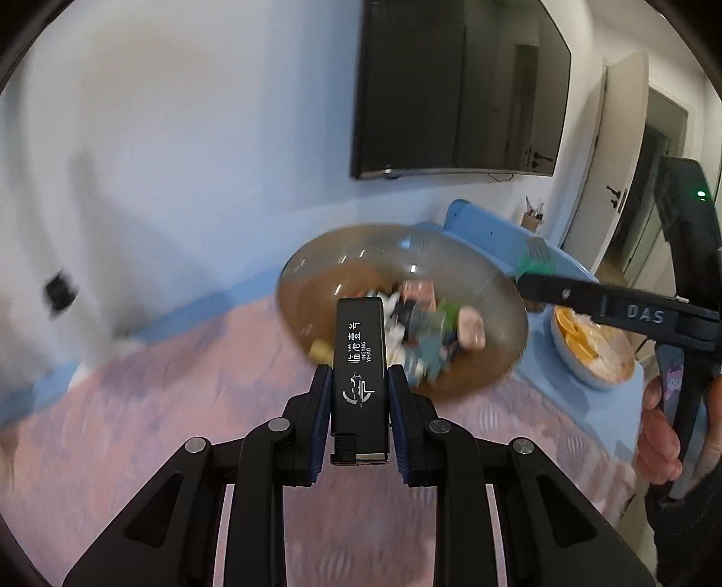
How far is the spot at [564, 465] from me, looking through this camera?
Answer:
19.0 cm.
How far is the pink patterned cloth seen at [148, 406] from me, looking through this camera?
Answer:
19.9 cm.
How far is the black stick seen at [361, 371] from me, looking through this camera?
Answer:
11.8 cm.
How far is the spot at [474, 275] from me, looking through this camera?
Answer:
34.6 cm.
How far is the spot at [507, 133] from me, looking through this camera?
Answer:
45.1 cm.
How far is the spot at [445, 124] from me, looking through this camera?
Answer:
32.9 cm.
